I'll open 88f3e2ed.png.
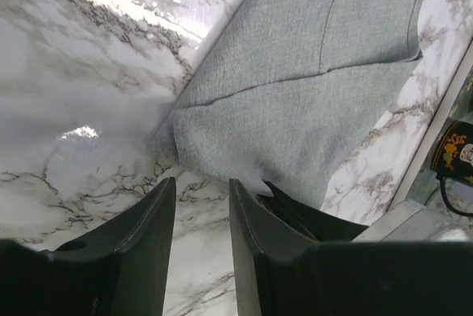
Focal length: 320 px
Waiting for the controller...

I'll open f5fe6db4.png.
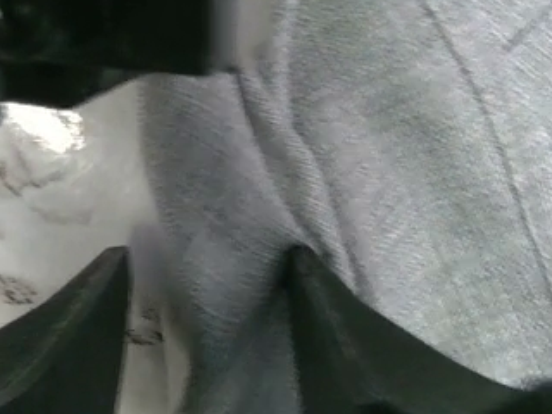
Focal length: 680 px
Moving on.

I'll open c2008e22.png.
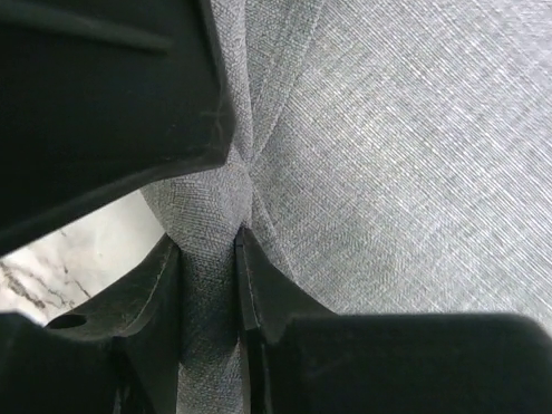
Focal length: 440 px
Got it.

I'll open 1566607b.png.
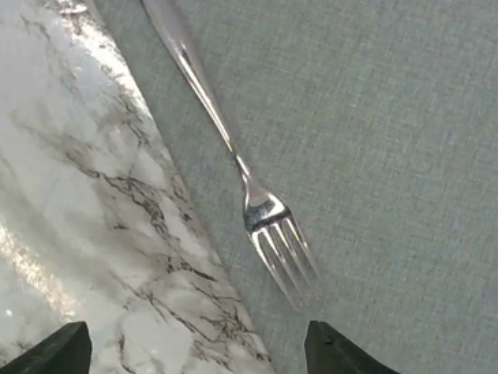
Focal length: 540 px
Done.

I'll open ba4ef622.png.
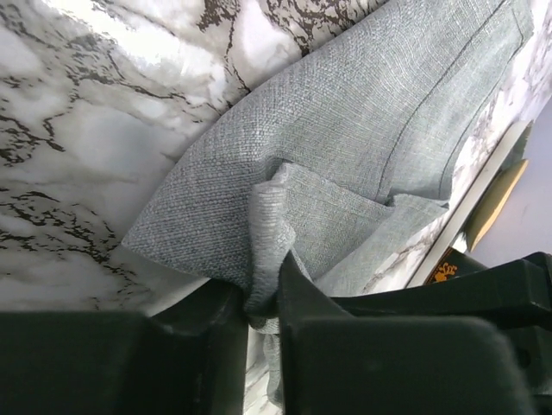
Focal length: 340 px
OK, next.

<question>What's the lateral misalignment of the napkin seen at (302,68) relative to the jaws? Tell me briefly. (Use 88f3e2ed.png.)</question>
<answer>Just about 3.0 in to the right.</answer>
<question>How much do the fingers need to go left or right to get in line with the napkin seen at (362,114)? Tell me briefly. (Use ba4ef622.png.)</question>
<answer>About 1.8 in to the right, I think.</answer>
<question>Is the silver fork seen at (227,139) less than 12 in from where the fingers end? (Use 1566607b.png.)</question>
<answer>yes</answer>
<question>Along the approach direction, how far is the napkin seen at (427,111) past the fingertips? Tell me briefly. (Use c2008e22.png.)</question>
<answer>Approx. 1.1 in.</answer>
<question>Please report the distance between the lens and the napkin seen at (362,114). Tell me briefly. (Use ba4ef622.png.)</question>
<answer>The napkin seen at (362,114) sits about 6.0 in away.</answer>
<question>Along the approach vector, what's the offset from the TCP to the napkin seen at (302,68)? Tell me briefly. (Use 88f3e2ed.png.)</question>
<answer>5.2 in ahead.</answer>
